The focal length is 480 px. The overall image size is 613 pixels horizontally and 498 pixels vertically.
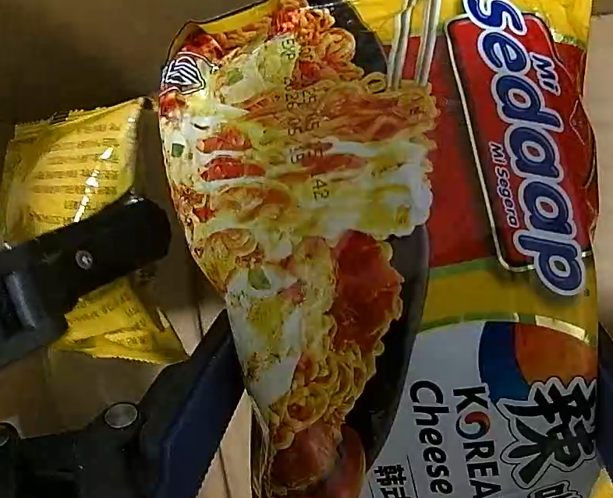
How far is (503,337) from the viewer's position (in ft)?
0.28

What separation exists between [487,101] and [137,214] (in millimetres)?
94

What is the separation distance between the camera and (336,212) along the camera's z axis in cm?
9.6

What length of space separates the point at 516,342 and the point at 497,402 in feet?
0.04

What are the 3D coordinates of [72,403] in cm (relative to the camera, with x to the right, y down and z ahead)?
(-13.6, 8.9, 24.3)

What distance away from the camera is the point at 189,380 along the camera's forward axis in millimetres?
95

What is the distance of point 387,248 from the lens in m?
0.09

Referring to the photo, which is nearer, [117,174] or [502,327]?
[502,327]

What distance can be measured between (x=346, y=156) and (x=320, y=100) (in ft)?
0.04

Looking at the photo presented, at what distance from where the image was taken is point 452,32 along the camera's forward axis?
0.09m

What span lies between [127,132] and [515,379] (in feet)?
0.45

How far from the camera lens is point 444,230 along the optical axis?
89 millimetres

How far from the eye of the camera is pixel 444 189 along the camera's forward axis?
0.09m

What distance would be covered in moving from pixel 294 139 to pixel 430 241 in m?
0.04

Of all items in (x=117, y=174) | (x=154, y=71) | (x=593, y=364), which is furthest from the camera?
(x=154, y=71)

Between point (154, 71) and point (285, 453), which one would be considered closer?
point (285, 453)

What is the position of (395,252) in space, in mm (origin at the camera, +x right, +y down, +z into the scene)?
(17, 1, 92)

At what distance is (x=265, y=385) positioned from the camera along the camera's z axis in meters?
0.10

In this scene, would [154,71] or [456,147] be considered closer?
[456,147]

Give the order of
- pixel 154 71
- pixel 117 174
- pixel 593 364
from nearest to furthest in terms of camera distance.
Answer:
pixel 593 364 < pixel 117 174 < pixel 154 71

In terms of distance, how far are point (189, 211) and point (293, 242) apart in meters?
0.03

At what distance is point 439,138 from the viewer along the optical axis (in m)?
0.09

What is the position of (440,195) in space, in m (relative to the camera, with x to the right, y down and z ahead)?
(0.025, -0.010, 0.090)
